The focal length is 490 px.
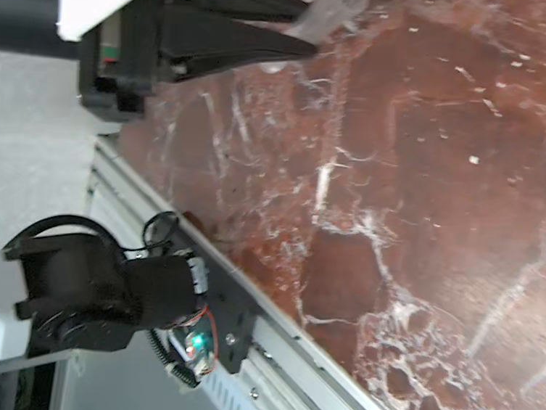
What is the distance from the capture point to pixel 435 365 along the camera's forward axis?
0.309m

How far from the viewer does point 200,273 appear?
52.1 centimetres

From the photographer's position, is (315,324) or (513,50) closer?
(513,50)

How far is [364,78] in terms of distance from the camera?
35.9 centimetres

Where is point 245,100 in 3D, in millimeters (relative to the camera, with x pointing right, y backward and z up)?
(-21, -486, 92)

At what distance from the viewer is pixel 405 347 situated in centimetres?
33.0

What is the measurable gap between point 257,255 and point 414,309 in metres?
0.183

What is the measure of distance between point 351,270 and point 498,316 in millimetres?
127

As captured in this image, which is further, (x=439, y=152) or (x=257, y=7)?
(x=439, y=152)

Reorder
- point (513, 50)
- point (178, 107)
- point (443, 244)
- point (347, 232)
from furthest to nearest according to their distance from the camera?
point (178, 107) → point (347, 232) → point (443, 244) → point (513, 50)

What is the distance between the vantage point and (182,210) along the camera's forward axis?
23.02 inches

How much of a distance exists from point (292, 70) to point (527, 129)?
0.225m

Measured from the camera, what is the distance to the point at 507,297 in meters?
0.264

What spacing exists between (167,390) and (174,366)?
4.1 cm

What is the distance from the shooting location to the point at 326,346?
15.62 inches

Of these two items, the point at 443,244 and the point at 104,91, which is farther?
the point at 443,244

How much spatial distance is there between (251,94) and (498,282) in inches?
11.46

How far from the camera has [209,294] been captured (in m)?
0.519

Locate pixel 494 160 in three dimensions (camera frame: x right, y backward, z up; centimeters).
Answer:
(13.1, -26.9, 2.5)

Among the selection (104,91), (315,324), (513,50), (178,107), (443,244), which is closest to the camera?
(104,91)

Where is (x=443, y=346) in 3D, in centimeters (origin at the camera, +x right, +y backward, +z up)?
(10.9, -30.4, -8.6)

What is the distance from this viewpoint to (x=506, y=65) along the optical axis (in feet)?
0.859

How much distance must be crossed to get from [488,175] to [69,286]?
0.334 meters
